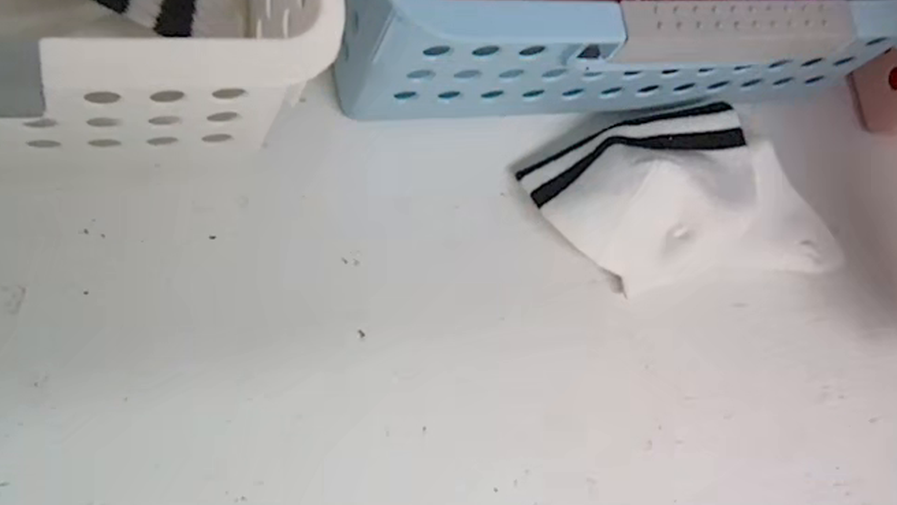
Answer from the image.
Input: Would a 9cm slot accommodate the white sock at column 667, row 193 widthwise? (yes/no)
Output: yes
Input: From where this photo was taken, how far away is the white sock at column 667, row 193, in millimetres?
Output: 298
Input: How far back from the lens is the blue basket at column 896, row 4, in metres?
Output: 0.279
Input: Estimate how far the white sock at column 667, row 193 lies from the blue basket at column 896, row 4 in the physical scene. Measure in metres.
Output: 0.086
